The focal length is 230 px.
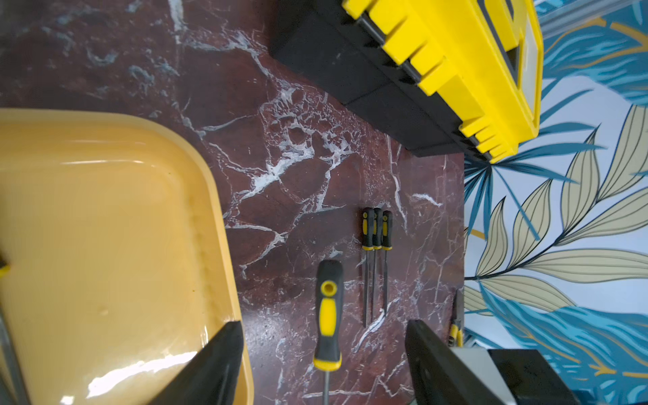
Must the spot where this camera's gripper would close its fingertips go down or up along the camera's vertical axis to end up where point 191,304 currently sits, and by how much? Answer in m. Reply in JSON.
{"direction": "down", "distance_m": 0.039}

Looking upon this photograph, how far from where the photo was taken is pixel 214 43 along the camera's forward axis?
22.4 cm

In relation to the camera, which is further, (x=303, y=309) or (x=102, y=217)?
(x=303, y=309)

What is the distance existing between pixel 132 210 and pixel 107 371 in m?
0.117

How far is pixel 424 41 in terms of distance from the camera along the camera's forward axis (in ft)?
0.593

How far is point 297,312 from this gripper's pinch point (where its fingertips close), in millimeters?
209

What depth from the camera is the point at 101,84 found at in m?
0.175

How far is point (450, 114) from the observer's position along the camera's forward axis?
0.264 m

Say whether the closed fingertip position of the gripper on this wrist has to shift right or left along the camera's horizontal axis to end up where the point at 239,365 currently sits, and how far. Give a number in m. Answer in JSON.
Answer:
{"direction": "left", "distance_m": 0.035}

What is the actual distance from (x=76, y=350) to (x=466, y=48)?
0.376 metres

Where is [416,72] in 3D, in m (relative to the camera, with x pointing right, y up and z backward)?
(0.083, 0.109, -0.204)

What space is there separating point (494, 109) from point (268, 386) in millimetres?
396

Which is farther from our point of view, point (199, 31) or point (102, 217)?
point (199, 31)

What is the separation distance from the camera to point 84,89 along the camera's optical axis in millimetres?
169

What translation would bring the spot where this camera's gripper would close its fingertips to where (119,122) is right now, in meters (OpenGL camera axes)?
(-0.119, 0.094, -0.037)

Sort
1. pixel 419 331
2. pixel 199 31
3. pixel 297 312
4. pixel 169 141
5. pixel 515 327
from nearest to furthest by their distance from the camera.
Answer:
1. pixel 419 331
2. pixel 169 141
3. pixel 199 31
4. pixel 297 312
5. pixel 515 327

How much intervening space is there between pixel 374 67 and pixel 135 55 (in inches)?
8.44

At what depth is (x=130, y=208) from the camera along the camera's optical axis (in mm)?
182

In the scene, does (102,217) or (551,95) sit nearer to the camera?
(102,217)

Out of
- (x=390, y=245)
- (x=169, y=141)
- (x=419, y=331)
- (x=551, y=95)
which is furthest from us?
(x=551, y=95)

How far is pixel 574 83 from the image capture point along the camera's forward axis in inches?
18.91

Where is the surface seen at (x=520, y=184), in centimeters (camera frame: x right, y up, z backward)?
(48.5, 3.9, -55.7)

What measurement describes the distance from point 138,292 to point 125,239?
0.139 feet

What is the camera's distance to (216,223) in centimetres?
16.4

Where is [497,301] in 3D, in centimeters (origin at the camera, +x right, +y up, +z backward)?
(47.1, -25.2, -61.4)

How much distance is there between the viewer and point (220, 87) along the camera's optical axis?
8.99 inches

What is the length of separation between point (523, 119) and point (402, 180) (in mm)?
188
